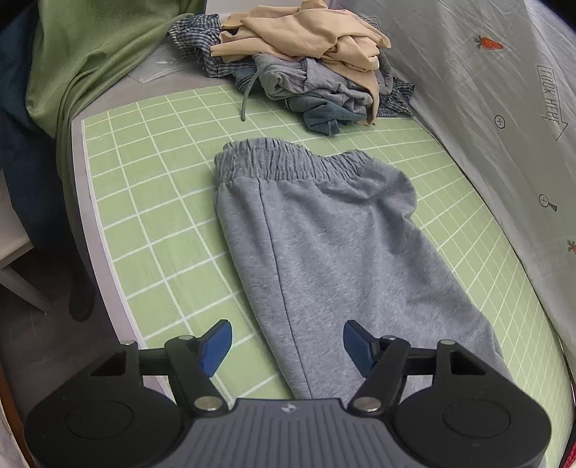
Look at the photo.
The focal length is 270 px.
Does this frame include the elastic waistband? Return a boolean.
True
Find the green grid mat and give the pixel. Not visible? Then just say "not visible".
(144,216)
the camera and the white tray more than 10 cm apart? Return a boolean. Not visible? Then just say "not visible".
not visible
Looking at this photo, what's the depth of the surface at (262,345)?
~21.9 cm
